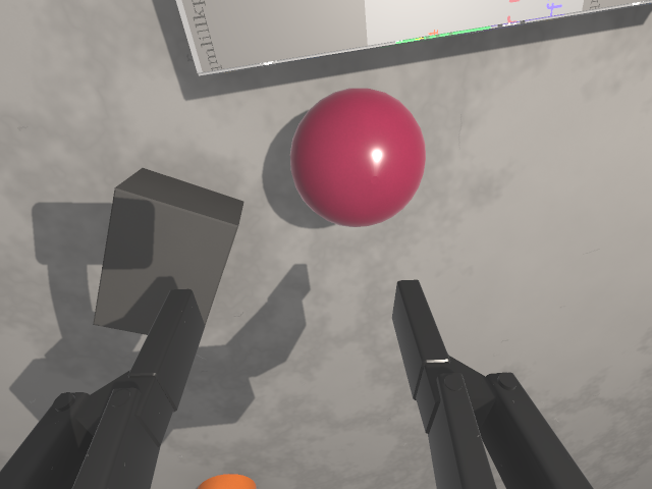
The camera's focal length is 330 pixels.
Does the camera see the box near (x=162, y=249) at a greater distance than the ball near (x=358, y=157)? Yes.
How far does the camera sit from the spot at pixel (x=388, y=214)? 15.2 centimeters.
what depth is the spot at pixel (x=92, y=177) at 18.1 centimeters.
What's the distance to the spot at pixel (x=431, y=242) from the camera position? 23.4 centimeters.
